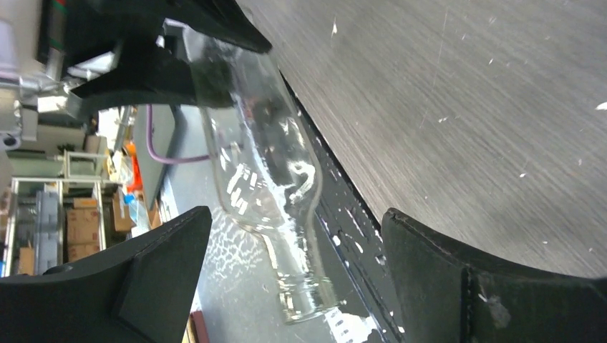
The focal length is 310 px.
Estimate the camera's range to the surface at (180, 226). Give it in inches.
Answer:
4.5 inches.
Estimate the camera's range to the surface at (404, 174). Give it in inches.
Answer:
12.0 inches.
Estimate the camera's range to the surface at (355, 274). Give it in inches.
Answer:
13.5 inches.
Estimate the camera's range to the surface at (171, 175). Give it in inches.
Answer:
32.3 inches.
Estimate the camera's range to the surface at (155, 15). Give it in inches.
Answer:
6.9 inches.
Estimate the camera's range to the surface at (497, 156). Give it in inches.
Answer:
9.5 inches.
